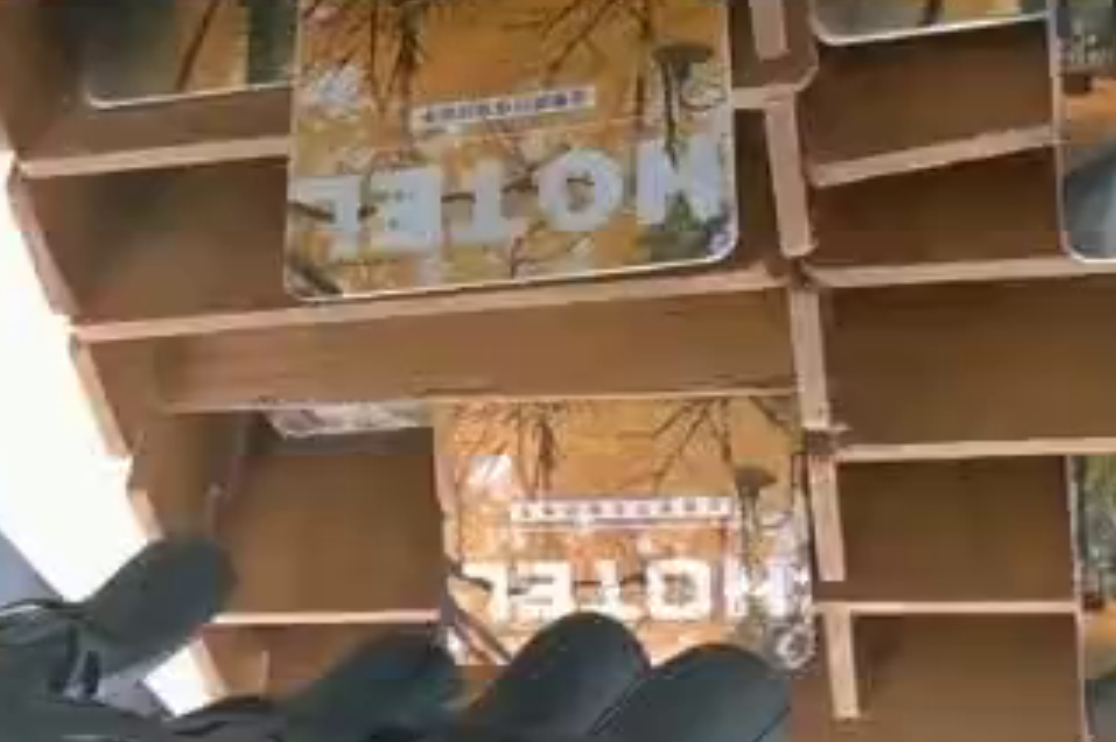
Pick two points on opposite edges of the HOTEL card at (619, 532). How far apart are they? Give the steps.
Physical size ≈ 5.1 cm
Opposite edges: (447, 535), (800, 529)
Size in pixels = √((800 - 447)² + (535 - 529)²) = 353 px
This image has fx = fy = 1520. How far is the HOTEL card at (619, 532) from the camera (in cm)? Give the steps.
Depth = focal length × physical size / size in pixels = 1520 × 5.1 / 353 = 22.0 cm
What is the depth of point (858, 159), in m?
0.175
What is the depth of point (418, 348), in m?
0.224
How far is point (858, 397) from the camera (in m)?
0.199
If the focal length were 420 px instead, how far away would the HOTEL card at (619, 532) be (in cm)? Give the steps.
Depth = focal length × physical size / size in pixels = 420 × 5.1 / 353 = 6.1 cm
